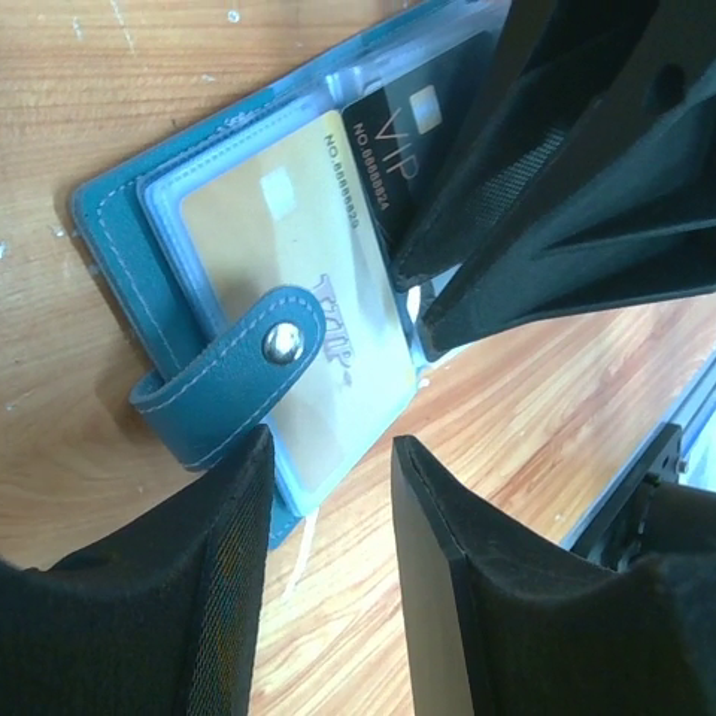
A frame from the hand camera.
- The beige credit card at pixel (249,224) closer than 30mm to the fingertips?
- no
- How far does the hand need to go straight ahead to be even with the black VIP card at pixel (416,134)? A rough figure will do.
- That'd be 8cm.
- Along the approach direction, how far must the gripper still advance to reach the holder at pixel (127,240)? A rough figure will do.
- 2cm from the fingertips.
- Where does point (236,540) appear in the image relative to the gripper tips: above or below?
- In the image, point (236,540) is below the gripper tips.
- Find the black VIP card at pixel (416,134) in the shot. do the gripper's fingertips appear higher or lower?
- The gripper's fingertips are lower in the shot.
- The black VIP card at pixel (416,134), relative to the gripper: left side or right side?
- My answer: right.
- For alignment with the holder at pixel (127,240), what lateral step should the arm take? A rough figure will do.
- About 4cm to the left, I think.
